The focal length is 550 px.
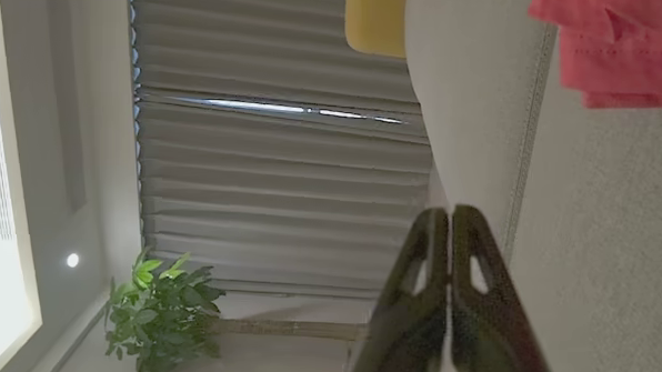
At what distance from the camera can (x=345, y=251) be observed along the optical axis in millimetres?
4168

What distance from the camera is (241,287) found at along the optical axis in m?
4.356

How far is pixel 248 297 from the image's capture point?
4.357 metres

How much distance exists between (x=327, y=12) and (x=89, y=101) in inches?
65.26

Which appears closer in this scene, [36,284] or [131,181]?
[36,284]

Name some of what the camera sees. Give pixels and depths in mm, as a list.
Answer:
- potted plant (161, 313): 3450 mm

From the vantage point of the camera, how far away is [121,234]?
14.019ft

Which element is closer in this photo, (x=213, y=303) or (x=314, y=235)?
(x=213, y=303)

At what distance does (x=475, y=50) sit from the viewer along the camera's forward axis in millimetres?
697

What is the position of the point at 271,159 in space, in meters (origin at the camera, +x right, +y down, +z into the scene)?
(-0.396, -0.186, 3.973)

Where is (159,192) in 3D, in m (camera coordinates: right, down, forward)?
(-1.175, 0.046, 4.163)

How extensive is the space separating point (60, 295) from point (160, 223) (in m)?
0.754

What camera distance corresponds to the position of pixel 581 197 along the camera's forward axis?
27.6 centimetres

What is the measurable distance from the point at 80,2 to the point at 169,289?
1.842 m

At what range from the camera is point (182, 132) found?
398.2 cm

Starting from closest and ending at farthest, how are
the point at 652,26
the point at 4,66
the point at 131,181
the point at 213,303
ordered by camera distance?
the point at 652,26 < the point at 4,66 < the point at 213,303 < the point at 131,181

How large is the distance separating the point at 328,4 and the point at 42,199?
2.075 metres

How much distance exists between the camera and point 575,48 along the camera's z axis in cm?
16.4
